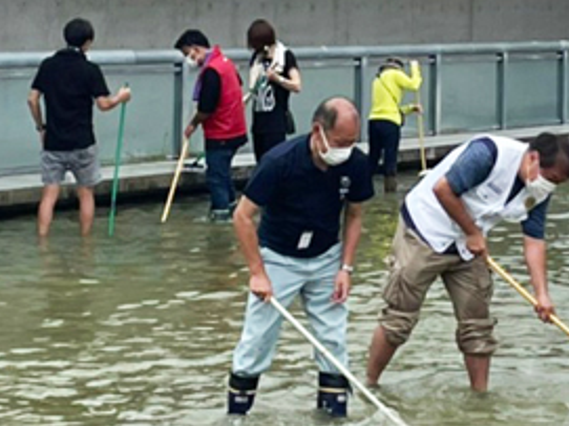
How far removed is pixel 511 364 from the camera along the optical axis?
1200cm

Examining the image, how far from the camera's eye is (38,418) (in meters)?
10.4

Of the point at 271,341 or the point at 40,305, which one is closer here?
the point at 271,341

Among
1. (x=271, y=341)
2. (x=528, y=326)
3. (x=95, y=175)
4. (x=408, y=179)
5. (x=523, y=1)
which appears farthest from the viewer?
(x=523, y=1)

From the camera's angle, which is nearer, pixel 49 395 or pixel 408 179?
pixel 49 395

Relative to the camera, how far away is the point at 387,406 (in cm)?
1082

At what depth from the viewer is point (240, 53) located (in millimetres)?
22659

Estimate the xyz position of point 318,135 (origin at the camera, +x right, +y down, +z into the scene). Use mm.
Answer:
(145, -335, 9834)

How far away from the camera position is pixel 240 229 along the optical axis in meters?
9.75

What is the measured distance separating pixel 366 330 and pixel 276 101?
20.3ft

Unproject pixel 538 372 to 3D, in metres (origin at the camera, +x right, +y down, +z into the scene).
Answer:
(1.31, 0.83, 11.74)

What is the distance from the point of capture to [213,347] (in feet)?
40.8

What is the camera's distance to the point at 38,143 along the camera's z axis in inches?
796

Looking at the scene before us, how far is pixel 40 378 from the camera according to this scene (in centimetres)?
1135

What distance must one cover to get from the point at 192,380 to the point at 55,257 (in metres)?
5.13

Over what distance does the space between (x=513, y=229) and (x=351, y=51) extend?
18.1ft

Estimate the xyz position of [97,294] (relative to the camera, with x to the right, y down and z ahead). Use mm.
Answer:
(-1181, 518, 14379)

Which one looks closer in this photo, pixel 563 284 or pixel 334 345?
pixel 334 345

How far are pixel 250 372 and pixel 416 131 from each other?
15.5 meters

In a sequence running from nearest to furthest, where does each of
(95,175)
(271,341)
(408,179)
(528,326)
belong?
1. (271,341)
2. (528,326)
3. (95,175)
4. (408,179)

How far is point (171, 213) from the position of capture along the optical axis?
19536mm

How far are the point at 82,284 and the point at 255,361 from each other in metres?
4.82

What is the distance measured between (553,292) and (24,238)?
471 centimetres
